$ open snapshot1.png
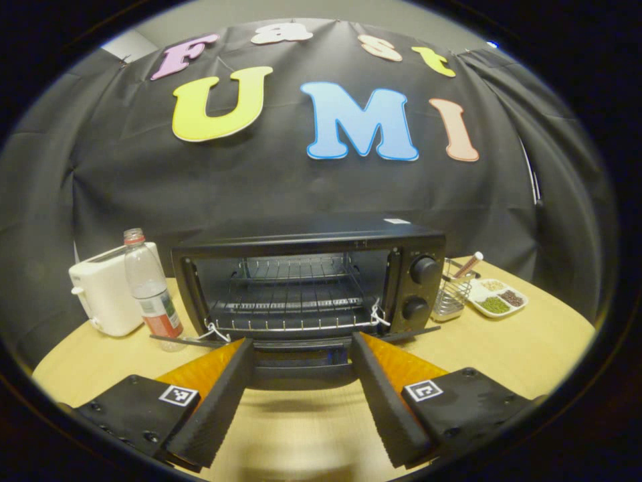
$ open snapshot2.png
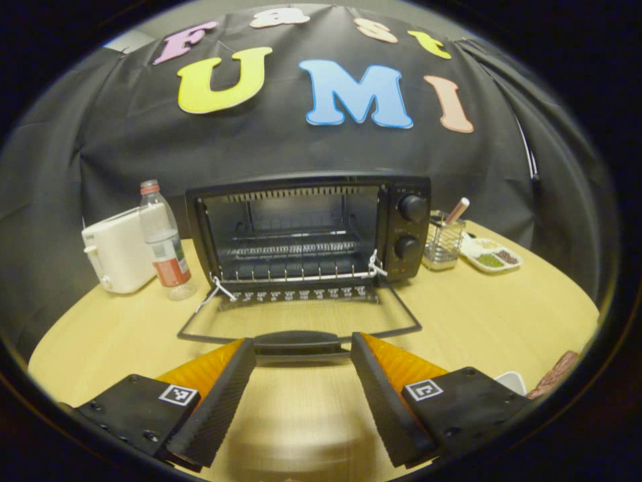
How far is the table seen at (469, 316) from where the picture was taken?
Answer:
255 mm
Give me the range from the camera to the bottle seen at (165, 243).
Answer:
283 mm
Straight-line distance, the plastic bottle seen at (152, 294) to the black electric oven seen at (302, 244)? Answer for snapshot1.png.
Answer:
244 mm
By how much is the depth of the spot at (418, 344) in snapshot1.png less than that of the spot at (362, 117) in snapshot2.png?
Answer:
266 mm
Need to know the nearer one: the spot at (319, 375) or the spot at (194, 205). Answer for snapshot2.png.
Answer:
The spot at (319, 375)
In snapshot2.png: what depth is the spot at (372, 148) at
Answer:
588 mm
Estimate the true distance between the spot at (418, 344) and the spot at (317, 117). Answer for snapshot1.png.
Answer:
666 mm
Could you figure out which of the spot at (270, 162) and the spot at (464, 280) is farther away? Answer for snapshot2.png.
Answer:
The spot at (270, 162)
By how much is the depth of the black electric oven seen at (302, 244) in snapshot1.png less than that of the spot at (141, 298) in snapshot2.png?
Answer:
81 mm
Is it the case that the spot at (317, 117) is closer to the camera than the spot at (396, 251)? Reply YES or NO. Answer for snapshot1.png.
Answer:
NO
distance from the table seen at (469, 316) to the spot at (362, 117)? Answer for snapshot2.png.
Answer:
638 mm
